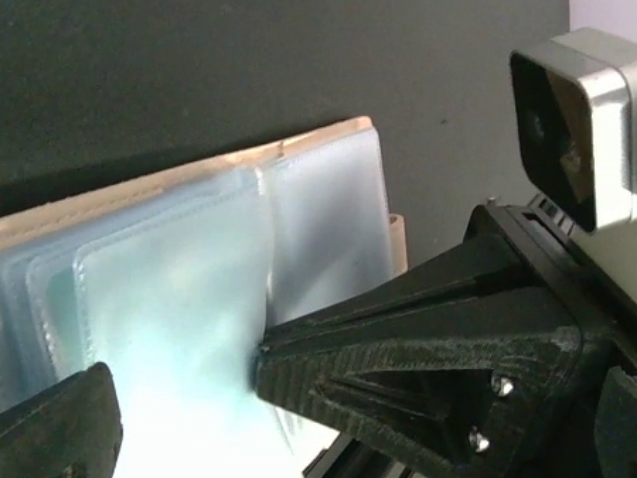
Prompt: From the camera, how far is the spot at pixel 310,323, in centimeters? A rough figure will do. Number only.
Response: 15

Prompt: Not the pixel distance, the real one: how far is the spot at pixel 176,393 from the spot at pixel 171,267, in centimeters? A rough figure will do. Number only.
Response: 3

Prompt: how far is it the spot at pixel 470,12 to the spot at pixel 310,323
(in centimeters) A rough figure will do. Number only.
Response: 23

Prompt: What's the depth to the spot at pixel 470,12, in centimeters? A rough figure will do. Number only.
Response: 30

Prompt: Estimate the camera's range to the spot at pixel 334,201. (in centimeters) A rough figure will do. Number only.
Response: 18

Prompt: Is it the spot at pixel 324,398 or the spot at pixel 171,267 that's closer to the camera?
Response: spot at pixel 171,267

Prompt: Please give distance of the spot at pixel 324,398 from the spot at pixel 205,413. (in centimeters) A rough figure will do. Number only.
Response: 3

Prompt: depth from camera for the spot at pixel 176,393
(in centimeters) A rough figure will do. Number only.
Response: 13

